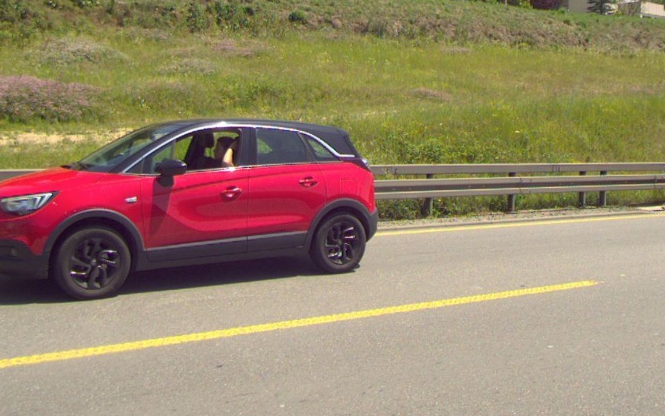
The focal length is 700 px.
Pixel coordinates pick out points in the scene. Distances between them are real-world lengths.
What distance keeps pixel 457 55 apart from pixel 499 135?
2019 cm

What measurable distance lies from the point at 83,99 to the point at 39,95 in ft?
4.20

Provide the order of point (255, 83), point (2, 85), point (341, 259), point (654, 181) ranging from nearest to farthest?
point (341, 259), point (654, 181), point (2, 85), point (255, 83)

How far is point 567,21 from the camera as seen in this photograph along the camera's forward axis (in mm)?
51688

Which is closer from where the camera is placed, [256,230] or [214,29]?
[256,230]

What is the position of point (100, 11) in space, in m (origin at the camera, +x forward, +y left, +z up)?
(34.63, 11.84, 9.62)

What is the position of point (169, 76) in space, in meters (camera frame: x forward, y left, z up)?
(22.61, 5.37, 4.13)

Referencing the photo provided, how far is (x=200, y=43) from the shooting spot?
3147 centimetres

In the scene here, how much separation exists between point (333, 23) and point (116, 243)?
37.1 m

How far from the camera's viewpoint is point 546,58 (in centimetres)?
4027

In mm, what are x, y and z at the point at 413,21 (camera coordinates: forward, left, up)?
(44216, -5172, 11436)

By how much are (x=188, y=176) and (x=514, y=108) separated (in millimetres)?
16202

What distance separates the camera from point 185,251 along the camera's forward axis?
6.64 meters

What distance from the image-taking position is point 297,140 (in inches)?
290

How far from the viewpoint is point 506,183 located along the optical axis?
13021 mm

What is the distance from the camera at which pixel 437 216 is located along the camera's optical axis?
11396 mm

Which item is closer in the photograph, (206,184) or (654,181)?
(206,184)

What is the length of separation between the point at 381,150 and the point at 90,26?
96.8 ft

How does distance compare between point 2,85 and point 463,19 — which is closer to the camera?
point 2,85

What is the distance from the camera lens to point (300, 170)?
7221mm

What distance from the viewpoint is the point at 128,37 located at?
107 feet

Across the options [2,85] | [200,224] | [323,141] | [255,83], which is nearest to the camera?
[200,224]

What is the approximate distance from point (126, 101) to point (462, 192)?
38.7 ft
